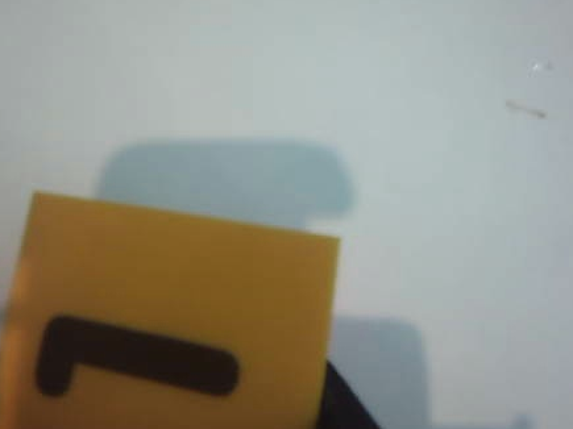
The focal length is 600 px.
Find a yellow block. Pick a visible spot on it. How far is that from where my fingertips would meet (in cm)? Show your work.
Where the fingertips would meet: pixel (162, 371), depth ≈ 9.6 cm
Yellow block: pixel (165, 334), depth ≈ 9.1 cm
Ahead = object depth - fingertip depth = 9.1 - 9.6 = -0.5 cm
Right of the fingertips ≈ 0.1 cm
Down from the fingertips ≈ -0.7 cm
Distance = √(ahead² + right² + down²) = √((-0.5)² + 0.1² + (-0.7)²) = 0.9 cm
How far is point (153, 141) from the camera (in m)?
0.215
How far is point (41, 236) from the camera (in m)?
0.097
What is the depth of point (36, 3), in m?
0.237
